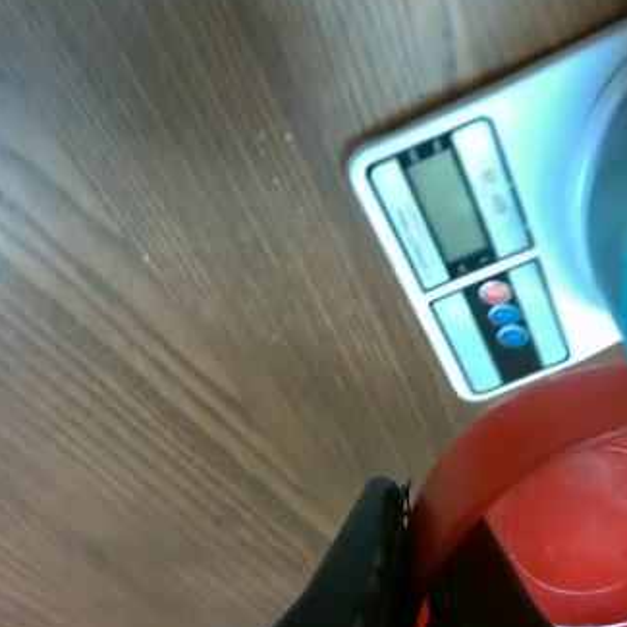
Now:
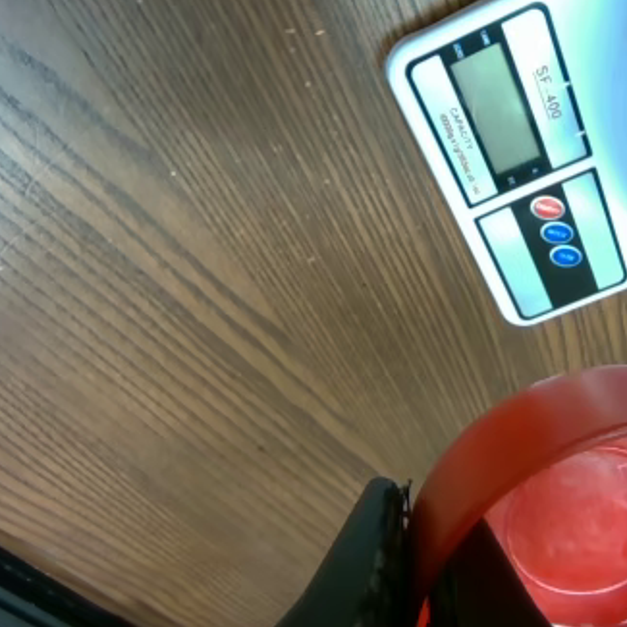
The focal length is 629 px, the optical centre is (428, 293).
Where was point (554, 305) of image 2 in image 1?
[503, 381]
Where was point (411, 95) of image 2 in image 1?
[371, 192]
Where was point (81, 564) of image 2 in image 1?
out of view
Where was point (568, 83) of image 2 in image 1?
[511, 184]
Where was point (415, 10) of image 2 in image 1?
[375, 119]
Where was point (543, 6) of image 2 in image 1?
[488, 119]
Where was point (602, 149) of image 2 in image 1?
[544, 241]
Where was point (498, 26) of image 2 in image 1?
[448, 135]
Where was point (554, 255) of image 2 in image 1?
[502, 335]
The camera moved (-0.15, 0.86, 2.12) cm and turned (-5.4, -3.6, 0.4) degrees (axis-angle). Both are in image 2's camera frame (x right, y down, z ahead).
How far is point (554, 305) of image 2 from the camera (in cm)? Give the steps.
In image 1: (503, 381)
Lens distortion: small
Without the rotation = (503, 381) rotated by (5.4, 3.6, -0.4) degrees = (543, 321)
Shift in y = 321 - 305 = 16 px
Pixels from centre = 321 - 293 = 28 px
Depth = (focal length × move down - pixels from centre × move ahead) / shift = (629 × 0.86 - 28 × 2.12) / 16 = (540.94 - 59.36) / 16 = 481.58 / 16 = 30.1 cm
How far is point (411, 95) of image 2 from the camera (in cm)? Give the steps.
In image 1: (371, 192)
Lens distortion: small
Without the rotation = (371, 192) rotated by (5.4, 3.6, -0.4) degrees = (409, 131)
Shift in y = 131 - 95 = 36 px
Pixels from centre = 131 - 293 = -162 px
Depth = (focal length × move down - pixels from centre × move ahead) / shift = (629 × 0.86 - (-162) × 2.12) / 36 = (540.94 - (-343.44)) / 36 = 884.38 / 36 = 24.6 cm
